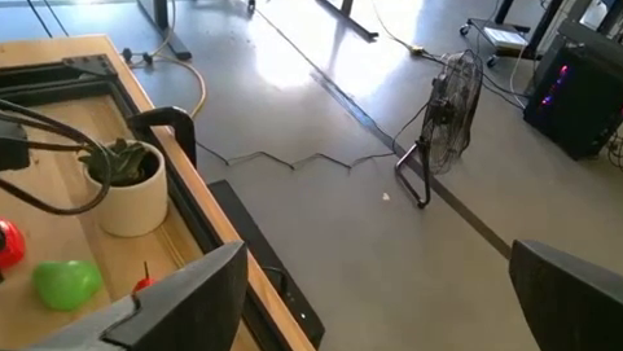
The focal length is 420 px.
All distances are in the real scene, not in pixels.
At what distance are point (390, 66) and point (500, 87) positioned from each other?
81.9cm

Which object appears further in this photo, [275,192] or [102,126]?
[275,192]

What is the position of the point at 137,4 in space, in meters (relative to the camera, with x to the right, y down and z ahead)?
(-1.102, -1.092, 2.785)

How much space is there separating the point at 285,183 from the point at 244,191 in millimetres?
181

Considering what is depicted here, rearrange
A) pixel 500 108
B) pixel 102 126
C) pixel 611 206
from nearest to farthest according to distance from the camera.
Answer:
pixel 102 126, pixel 611 206, pixel 500 108

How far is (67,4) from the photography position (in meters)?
2.625

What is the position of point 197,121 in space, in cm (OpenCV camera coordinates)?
(-53.3, -25.7, 203.8)

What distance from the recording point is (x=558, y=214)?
1.965 meters

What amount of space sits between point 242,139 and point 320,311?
3.055ft

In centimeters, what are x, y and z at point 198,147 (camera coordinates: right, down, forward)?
(-49.2, -12.5, 190.2)

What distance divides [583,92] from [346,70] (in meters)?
1.407

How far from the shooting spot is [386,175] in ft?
6.438

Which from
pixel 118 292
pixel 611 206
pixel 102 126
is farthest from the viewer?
pixel 611 206

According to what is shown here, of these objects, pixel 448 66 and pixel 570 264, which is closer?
pixel 570 264

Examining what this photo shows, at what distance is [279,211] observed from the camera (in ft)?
5.562

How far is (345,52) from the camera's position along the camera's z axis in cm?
284.1

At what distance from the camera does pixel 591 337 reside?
0.239ft

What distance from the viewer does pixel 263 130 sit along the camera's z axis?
6.794 feet

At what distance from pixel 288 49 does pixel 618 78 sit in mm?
1923

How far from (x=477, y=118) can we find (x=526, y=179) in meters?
0.535

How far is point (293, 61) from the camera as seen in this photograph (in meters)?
2.621

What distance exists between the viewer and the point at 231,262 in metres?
0.093

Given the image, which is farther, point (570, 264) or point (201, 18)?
point (201, 18)
